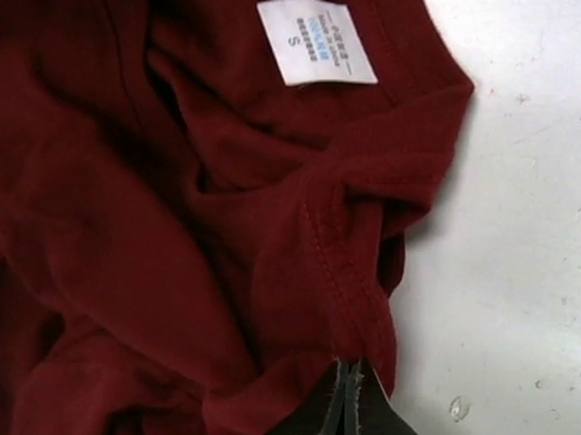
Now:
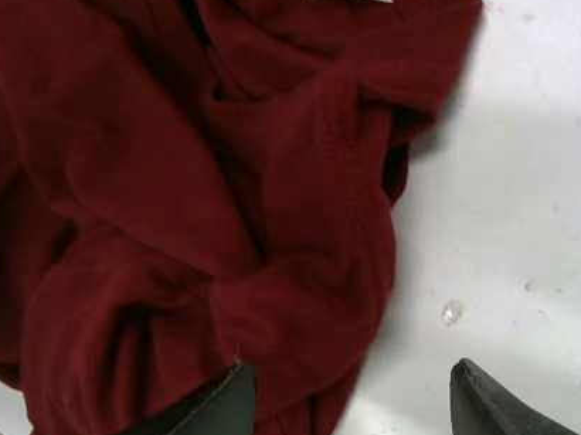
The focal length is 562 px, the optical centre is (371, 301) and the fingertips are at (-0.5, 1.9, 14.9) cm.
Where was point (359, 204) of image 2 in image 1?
[353, 311]
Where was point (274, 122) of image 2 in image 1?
[262, 214]
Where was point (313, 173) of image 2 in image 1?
[304, 275]
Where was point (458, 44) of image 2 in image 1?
[449, 131]
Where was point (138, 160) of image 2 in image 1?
[121, 257]
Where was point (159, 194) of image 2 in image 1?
[145, 293]
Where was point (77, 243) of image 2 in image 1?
[64, 338]
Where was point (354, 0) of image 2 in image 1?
[339, 86]
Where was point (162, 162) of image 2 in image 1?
[146, 258]
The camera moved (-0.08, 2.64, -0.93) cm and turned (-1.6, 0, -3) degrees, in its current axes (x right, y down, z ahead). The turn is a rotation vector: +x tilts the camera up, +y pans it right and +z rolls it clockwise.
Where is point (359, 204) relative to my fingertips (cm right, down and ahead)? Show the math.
In image 1: (353, 311)
Lens distortion: small
Without the rotation = (353, 311) rotated by (1.6, 0, 3) degrees = (353, 294)
Disparity in y = 294 - 204 = 90 px
Pixels from centre = 294 - 301 = -7 px
Depth = (focal length * move down - pixels from centre * move ahead) / disparity = (562 * 2.64 - (-7) * (-0.93)) / 90 = (1483.68 - 6.51) / 90 = 1477.17 / 90 = 16.4 cm
Right of the camera = (x - centre x) * depth / focal length = (359 - 371) * 16.4 / 562 = -0.4 cm
Down from the camera = (y - centre y) * depth / focal length = (204 - 301) * 16.4 / 562 = -2.8 cm
From the fingertips = (right, down, depth) - fingertips = (-0.4, -2.8, 16.4) - (-0.5, 1.9, 14.9) = (0.1, -4.7, 1.5) cm
If I closed now, would that point be between the fingertips? no
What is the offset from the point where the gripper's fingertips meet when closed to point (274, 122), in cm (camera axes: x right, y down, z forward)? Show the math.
In image 1: (262, 214)
Lens distortion: small
Without the rotation = (262, 214) rotated by (1.6, 0, 3) degrees = (267, 192)
Disparity in y = 192 - 122 = 70 px
Pixels from centre = 192 - 301 = -109 px
Depth = (focal length * move down - pixels from centre * move ahead) / disparity = (562 * 2.64 - (-109) * (-0.93)) / 70 = (1483.68 - 101.37) / 70 = 1382.31 / 70 = 19.7 cm
Right of the camera = (x - centre x) * depth / focal length = (274 - 371) * 19.7 / 562 = -3.4 cm
Down from the camera = (y - centre y) * depth / focal length = (122 - 301) * 19.7 / 562 = -6.3 cm
From the fingertips = (right, down, depth) - fingertips = (-3.4, -6.3, 19.7) - (-0.5, 1.9, 14.9) = (-2.9, -8.2, 4.8) cm
If I closed now, would that point be between the fingertips? no
